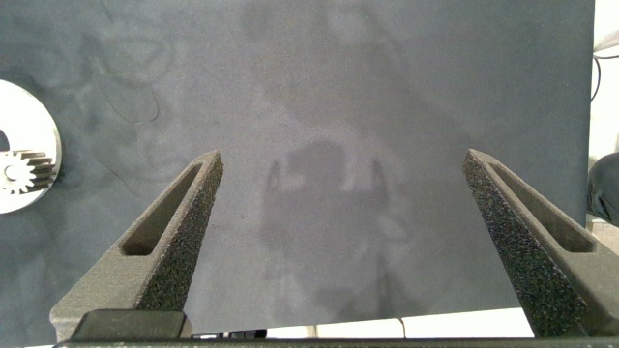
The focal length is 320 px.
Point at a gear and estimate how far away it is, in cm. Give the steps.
Pixel: (26, 168)
Opposite edges: (27, 151), (27, 192)
Span in the image = 192 - 151 = 41 px
Actual span ≈ 4.1 cm
Depth = focal length × actual span / span in the image = 320 × 4.1 / 41 = 32.0 cm
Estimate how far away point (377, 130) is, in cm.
33.2
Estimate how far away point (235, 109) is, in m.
0.33
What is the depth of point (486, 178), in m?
0.11
